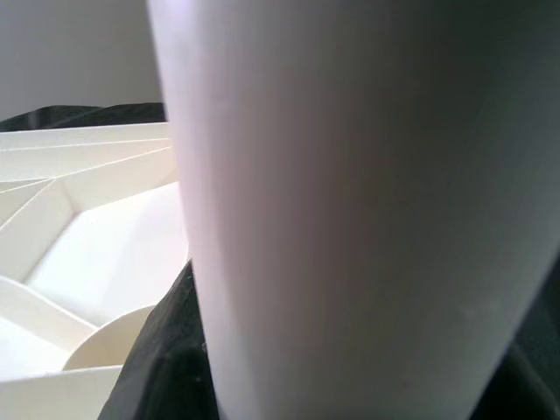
<question>How far from the leg near (351, 211) is point (417, 261)?</question>
<answer>1.2 cm</answer>
<question>i need the depth for the leg near (351, 211)</question>
<answer>4.7 cm</answer>
<question>Point (525, 85) from point (475, 194), distance?</question>
<answer>1.4 cm</answer>
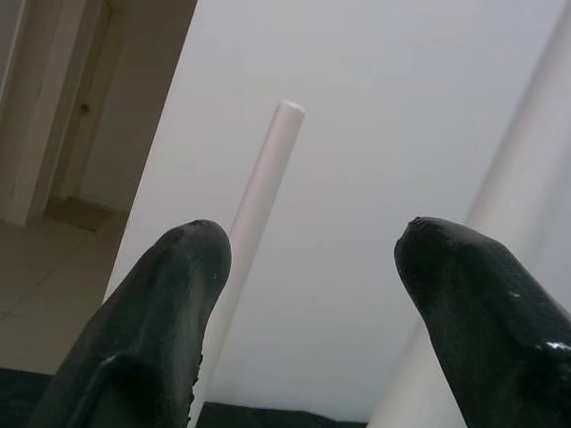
<question>How far from point (442, 56) is point (520, 274)?</question>
<answer>50.1 cm</answer>
<question>i need the depth for point (442, 56)</question>
<answer>49.1 cm</answer>
<question>Point (498, 320) from point (369, 79), distance?</question>
<answer>46.3 cm</answer>
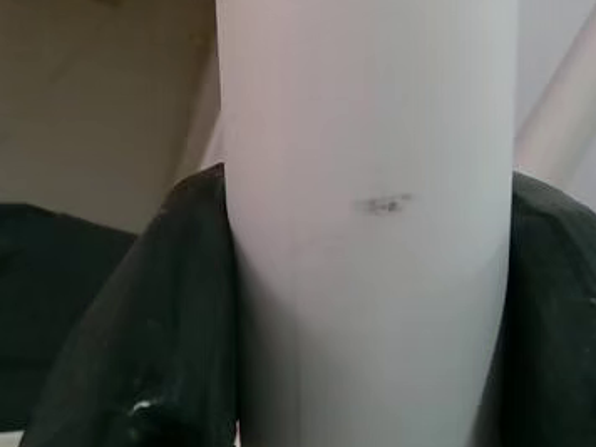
<question>How far from the tube near (369, 179) is point (563, 357)?</question>
<answer>2.3 cm</answer>
<question>i need the depth for point (220, 241)</question>
<answer>7.2 cm</answer>
<question>Point (267, 317) from point (536, 432), distance?</question>
<answer>2.8 cm</answer>
